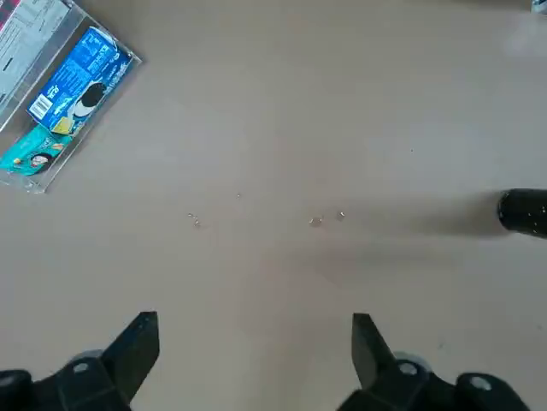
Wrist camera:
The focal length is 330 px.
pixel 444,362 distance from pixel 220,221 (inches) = 21.3
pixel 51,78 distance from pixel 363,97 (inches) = 21.1
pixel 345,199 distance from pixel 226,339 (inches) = 14.3
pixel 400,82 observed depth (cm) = 61.7
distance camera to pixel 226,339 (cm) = 65.9
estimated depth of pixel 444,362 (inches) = 26.6
